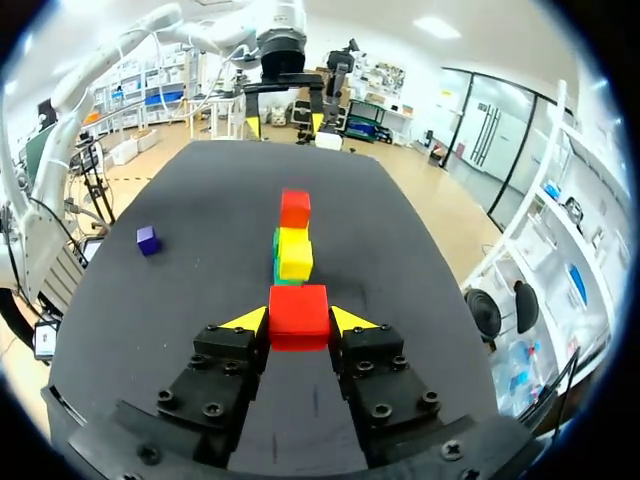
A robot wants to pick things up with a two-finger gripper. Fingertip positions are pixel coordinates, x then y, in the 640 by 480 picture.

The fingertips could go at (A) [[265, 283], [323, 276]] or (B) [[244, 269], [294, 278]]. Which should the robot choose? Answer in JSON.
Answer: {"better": "A", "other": "finger_hits_object"}

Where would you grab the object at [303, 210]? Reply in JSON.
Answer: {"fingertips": [[270, 229], [315, 233]]}

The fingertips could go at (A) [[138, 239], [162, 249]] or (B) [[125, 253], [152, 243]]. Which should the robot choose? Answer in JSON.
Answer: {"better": "A", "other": "finger_hits_object"}

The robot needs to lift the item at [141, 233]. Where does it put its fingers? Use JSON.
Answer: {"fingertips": [[136, 248], [163, 239]]}

